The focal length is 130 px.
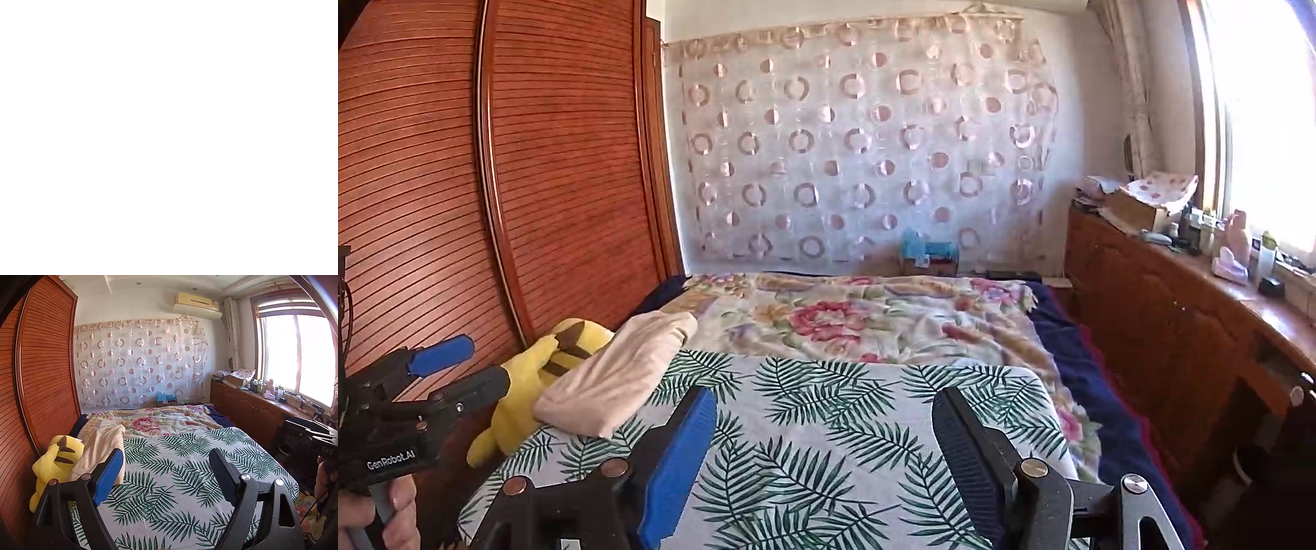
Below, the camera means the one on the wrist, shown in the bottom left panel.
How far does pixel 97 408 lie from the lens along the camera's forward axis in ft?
6.436

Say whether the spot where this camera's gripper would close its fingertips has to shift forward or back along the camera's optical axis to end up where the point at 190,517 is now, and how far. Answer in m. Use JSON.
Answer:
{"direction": "forward", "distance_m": 0.090}

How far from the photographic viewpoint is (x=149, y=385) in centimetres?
203.4

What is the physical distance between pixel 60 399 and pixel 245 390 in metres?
2.083

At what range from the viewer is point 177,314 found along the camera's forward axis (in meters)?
1.655

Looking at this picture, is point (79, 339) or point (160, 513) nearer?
point (160, 513)

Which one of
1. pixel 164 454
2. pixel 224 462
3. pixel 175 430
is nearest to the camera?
pixel 224 462

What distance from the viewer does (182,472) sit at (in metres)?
0.353

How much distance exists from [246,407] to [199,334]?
55.37 inches

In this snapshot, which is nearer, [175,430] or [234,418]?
[175,430]

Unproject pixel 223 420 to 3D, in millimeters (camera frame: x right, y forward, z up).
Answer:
(576, 1226, -31)

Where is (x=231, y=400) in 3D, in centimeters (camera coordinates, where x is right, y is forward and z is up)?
(98.1, 175.7, 25.0)

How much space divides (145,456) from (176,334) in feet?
6.591

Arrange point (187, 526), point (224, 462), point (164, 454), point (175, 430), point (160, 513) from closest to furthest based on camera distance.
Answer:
1. point (224, 462)
2. point (187, 526)
3. point (160, 513)
4. point (164, 454)
5. point (175, 430)

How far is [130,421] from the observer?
1.182 m

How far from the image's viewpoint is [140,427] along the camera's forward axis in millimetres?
1106

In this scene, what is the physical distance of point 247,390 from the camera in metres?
1.522

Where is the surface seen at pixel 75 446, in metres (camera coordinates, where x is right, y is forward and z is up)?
(-0.432, 0.507, -0.137)

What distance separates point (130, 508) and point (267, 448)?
5.106 feet

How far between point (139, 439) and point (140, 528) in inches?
13.57

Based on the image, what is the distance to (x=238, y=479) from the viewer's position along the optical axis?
70 millimetres

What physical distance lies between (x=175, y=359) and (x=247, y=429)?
1.500m

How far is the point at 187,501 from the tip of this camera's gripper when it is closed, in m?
0.217

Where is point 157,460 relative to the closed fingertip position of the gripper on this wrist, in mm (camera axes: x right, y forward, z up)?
(-25, 266, -103)

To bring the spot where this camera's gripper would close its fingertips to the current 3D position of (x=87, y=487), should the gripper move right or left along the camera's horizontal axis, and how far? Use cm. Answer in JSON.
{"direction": "left", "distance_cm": 5.0}

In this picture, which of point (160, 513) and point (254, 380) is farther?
point (254, 380)

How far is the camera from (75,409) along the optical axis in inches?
40.07
